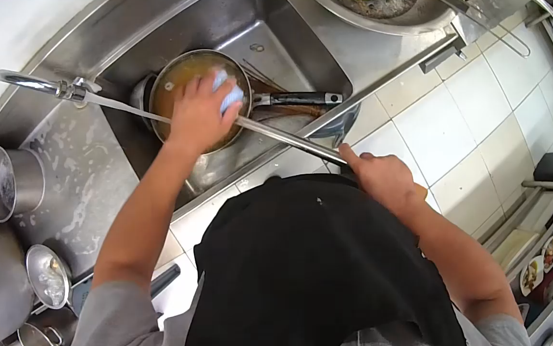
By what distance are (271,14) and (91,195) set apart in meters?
0.672

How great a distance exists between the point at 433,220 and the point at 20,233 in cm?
90.8

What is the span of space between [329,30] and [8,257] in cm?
89.9

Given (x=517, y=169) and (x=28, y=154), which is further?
(x=517, y=169)

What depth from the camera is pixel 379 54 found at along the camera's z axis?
0.542 m

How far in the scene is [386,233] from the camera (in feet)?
0.979

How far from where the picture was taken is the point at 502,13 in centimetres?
61.2

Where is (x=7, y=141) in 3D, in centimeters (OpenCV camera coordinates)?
(-63.7, -6.9, 48.1)

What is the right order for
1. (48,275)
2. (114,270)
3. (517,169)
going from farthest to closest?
(517,169) > (48,275) > (114,270)

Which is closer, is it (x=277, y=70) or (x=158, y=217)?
(x=158, y=217)

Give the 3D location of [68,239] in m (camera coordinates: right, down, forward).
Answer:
(-0.484, 0.161, 0.556)

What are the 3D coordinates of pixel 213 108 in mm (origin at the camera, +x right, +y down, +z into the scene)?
(-105, -109, 482)

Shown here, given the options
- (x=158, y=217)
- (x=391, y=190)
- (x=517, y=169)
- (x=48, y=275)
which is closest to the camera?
(x=158, y=217)

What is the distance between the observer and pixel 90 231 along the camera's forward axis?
55.1 centimetres

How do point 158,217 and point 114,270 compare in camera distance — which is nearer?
point 114,270

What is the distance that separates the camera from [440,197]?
1406mm

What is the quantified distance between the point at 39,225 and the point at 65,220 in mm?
110

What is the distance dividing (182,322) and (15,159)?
0.640 meters

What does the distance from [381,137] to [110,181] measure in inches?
46.78

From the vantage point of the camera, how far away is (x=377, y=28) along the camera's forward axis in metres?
0.420

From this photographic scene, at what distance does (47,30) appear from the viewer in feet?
1.220

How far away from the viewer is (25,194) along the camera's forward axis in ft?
1.598

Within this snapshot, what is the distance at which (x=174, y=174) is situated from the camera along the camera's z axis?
16.92 inches
